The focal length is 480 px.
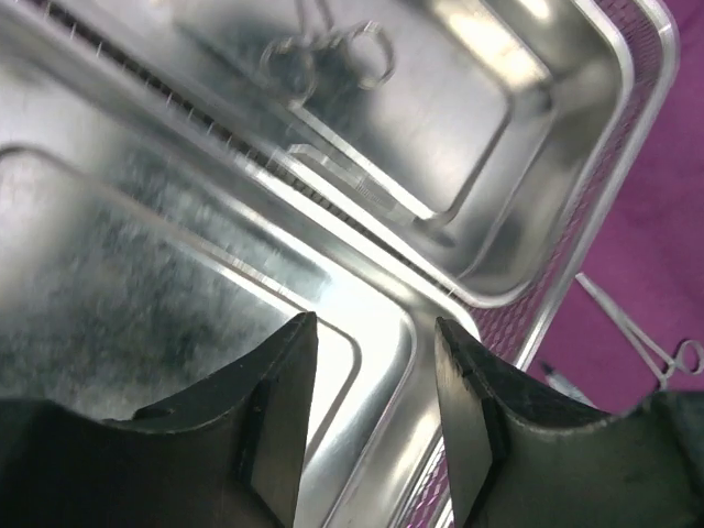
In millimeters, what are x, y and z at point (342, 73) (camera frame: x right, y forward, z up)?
(-4, 232, 93)

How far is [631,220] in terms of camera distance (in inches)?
12.02

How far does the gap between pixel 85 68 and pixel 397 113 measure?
137mm

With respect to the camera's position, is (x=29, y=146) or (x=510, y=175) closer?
(x=29, y=146)

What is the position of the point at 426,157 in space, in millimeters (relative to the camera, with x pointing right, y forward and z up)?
(39, 248, 56)

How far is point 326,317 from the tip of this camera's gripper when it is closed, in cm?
8.1

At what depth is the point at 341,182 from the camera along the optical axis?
0.763 feet

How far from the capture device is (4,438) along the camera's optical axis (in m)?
0.034

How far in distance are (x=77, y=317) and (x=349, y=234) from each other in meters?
0.119

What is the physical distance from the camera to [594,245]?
0.294 metres

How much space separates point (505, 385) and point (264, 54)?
190mm

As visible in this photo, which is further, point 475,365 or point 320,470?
point 320,470

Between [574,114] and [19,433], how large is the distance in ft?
0.899

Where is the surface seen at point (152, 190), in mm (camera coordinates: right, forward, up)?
(-82, 201, 30)

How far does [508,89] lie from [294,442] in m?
0.232

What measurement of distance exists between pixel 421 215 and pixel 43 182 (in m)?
0.166

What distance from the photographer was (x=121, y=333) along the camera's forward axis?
0.649 ft

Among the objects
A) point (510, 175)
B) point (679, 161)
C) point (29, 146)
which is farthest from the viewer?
point (679, 161)

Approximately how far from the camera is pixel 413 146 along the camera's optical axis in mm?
246

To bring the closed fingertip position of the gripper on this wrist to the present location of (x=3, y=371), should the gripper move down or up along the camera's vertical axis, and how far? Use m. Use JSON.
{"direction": "down", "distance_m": 0.022}

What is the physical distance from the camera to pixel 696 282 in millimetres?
330

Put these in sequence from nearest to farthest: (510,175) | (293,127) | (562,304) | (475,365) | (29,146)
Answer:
(475,365) < (29,146) < (293,127) < (510,175) < (562,304)

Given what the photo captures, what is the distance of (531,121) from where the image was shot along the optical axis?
0.884 feet

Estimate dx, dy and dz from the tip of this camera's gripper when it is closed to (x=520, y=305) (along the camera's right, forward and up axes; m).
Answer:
(0.068, 0.057, 0.001)

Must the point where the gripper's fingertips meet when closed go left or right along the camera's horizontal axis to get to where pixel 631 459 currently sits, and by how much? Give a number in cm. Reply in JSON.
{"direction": "right", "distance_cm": 1.6}

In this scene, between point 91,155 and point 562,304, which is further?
point 562,304

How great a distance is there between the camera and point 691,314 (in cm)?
32.8
